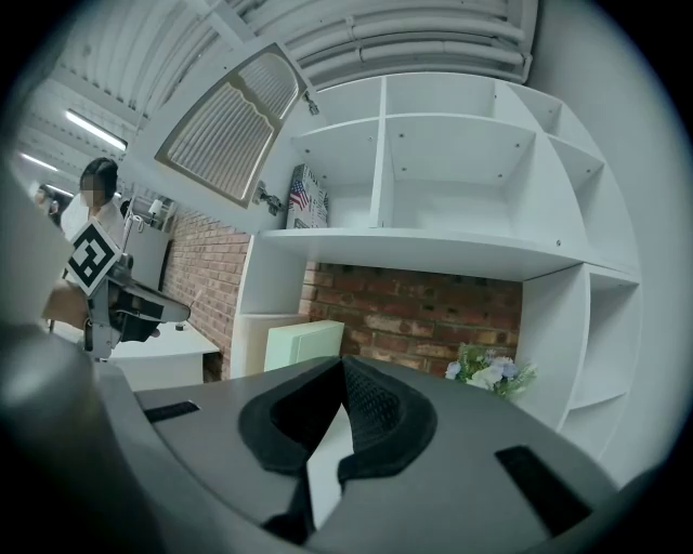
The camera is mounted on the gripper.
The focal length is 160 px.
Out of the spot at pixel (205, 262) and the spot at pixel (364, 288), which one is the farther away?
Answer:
spot at pixel (205, 262)
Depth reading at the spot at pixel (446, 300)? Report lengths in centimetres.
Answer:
46.5
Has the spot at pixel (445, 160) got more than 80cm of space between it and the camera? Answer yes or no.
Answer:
No
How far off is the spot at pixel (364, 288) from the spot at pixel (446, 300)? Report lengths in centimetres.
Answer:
27.1
